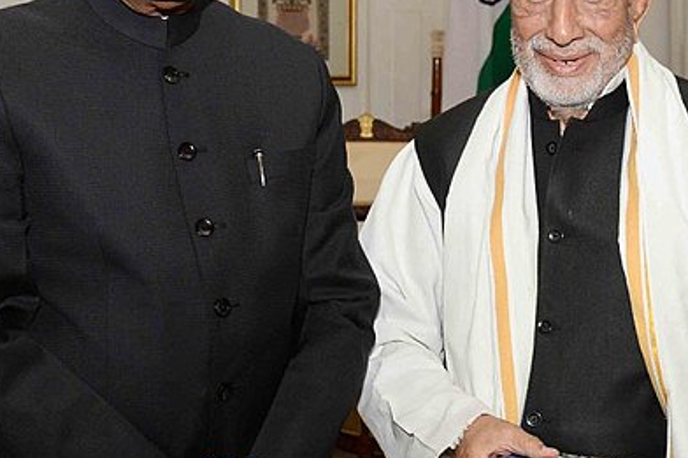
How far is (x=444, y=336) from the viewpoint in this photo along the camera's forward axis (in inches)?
82.4

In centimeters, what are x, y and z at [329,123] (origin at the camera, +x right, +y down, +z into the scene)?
(-2, -14, 204)

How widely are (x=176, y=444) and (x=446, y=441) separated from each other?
0.34 m

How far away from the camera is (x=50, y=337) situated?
5.95 feet

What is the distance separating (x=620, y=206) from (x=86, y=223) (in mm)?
701

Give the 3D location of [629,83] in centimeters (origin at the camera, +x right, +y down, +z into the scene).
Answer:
(39, -20, 205)

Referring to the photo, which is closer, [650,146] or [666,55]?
[650,146]

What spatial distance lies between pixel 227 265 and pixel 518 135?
0.49 metres

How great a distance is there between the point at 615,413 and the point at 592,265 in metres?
0.20

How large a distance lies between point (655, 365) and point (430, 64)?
19.4 feet

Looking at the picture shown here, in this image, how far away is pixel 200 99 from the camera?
191cm

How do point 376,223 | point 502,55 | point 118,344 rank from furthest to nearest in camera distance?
point 502,55
point 376,223
point 118,344

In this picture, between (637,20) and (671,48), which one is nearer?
(637,20)

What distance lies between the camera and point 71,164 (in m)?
1.81

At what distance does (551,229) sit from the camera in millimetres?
2029

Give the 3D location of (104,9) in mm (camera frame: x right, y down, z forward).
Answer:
(-301, -277, 1920)

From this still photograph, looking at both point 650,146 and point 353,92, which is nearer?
point 650,146

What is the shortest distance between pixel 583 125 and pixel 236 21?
1.63 ft

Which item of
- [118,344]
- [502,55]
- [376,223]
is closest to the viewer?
[118,344]

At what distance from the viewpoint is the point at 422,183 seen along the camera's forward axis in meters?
2.14

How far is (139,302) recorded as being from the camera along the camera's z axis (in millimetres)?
1817

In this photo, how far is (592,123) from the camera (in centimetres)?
207

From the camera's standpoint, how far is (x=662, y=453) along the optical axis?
199 cm
